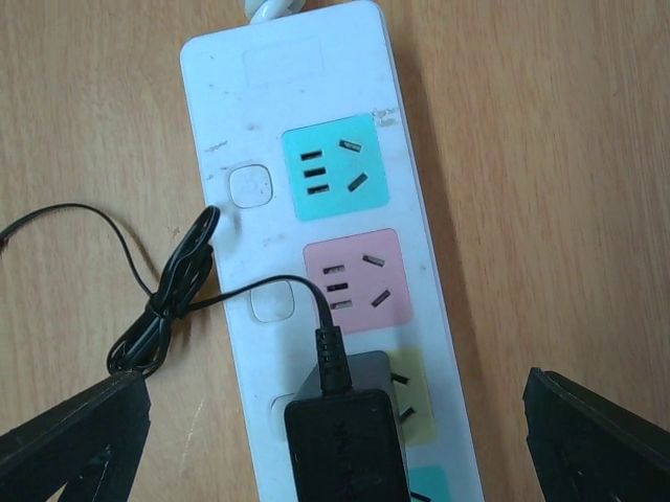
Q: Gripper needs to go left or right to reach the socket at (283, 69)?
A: Left, that's it.
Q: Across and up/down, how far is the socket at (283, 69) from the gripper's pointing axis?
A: It's 19 mm to the left and 65 mm up in the gripper's frame.
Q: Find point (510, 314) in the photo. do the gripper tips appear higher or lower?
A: In the photo, the gripper tips appear lower than point (510, 314).
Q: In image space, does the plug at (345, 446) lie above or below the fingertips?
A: In the image, the plug at (345, 446) is below the fingertips.
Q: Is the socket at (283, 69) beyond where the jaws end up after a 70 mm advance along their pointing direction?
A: Yes
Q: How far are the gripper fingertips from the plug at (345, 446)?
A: Around 13 mm to the plug at (345, 446).
